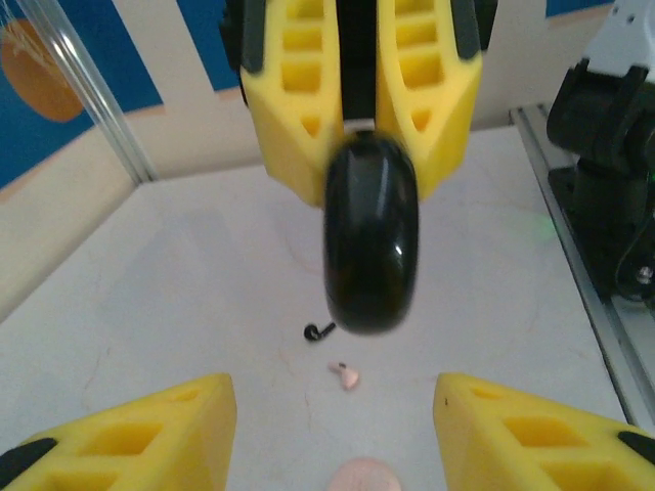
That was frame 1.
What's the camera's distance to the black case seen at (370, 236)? 8 cm
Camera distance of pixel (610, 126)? 30 cm
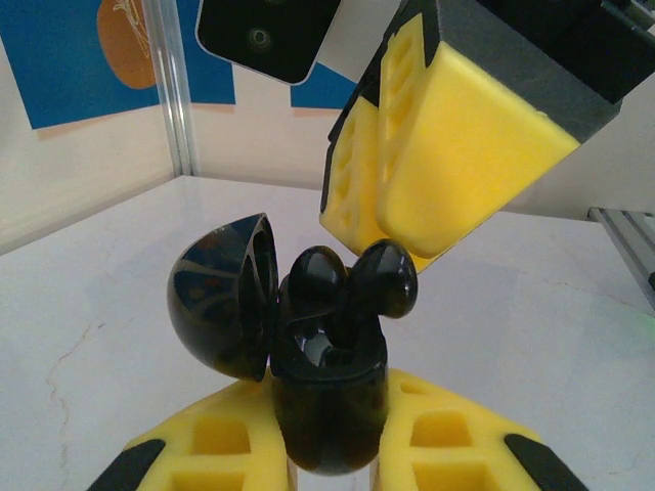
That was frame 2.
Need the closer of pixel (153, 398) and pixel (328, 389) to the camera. pixel (328, 389)
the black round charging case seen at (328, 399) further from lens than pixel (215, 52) nope
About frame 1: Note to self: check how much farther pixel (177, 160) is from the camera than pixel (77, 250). 17 cm
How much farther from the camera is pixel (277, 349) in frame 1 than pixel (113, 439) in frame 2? 13 cm
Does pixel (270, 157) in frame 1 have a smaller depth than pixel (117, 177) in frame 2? yep
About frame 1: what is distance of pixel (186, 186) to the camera 75 cm
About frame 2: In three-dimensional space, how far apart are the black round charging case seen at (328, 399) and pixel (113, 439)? 26 cm
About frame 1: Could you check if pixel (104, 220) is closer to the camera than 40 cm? nope
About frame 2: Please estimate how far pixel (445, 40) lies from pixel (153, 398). 30 cm
